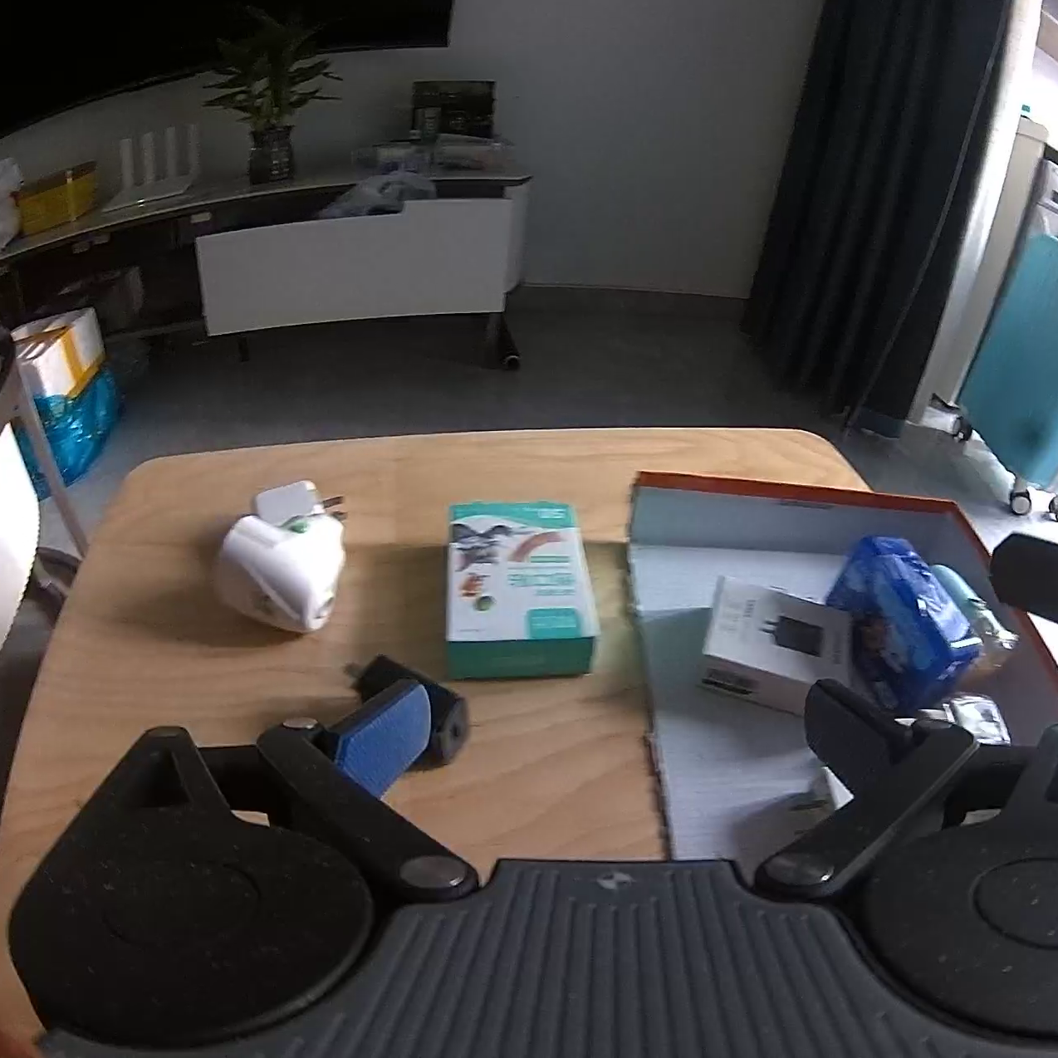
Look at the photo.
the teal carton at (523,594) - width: 0.069m
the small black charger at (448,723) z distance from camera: 0.234m
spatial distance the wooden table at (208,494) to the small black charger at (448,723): 0.262m
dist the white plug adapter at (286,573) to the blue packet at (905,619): 0.297m
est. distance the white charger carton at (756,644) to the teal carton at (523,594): 0.112m
